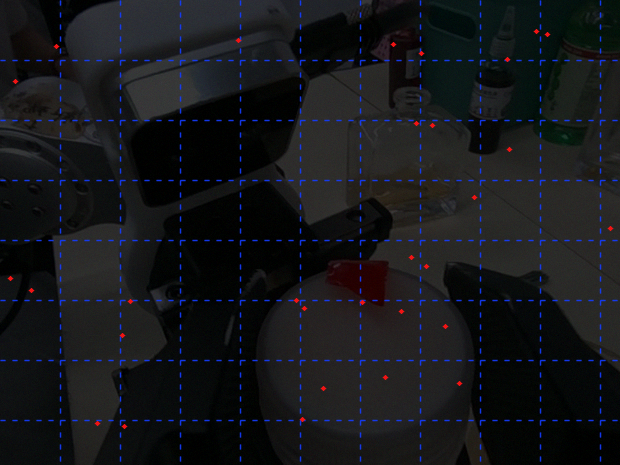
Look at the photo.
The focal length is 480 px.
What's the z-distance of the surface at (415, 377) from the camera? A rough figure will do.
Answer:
The surface at (415, 377) sits about 3 in away.
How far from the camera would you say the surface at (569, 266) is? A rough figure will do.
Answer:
Depth: 15 in.
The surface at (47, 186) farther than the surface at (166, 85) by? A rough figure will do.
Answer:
Estimated 4 in.
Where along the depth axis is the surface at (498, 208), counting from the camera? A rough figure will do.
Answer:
About 18 in from the camera.
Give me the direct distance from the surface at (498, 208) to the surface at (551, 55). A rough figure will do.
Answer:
About 8 in.
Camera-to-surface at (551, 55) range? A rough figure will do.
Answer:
Approximately 20 in.
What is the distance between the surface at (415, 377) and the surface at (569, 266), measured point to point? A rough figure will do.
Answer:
About 14 in apart.
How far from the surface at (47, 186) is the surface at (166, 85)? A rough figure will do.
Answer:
Around 5 in, point to point.
